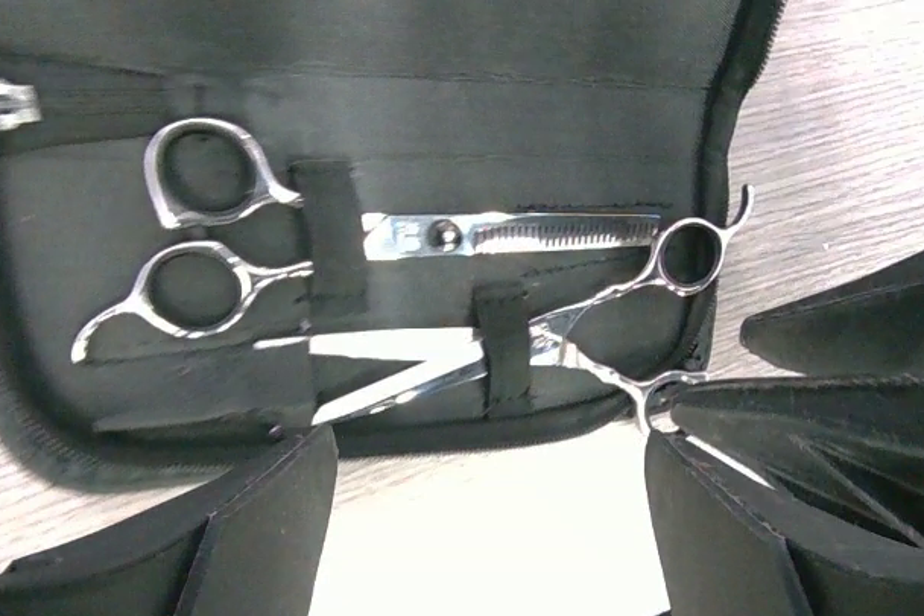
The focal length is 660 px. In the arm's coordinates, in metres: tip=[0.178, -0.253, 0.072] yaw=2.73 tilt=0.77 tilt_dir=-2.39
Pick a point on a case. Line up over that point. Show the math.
Case: pixel (357, 76)
Where the gripper would land: (425, 398)
Gap right in the picture ~ -0.016 m
Gap up in the picture ~ 0.090 m
Picture right, in the arm's axes = (cos(yaw), sin(yaw)) = (cos(2.73), sin(2.73)) = (-0.916, 0.400)
Picture up, in the arm's axes = (-sin(yaw), cos(yaw)) = (-0.400, -0.916)
Move = gap right * picture right + gap up * picture up = -0.016 * (-0.916, 0.400) + 0.090 * (-0.400, -0.916) = (-0.021, -0.089) m
New position = tip + move = (0.178, -0.253) + (-0.021, -0.089) = (0.157, -0.342) m
Length of the move = sqrt((-0.021)**2 + (-0.089)**2) = 0.091 m
Lined up before the move (within 0.02 m)? 0.091 >= 0.02, so no
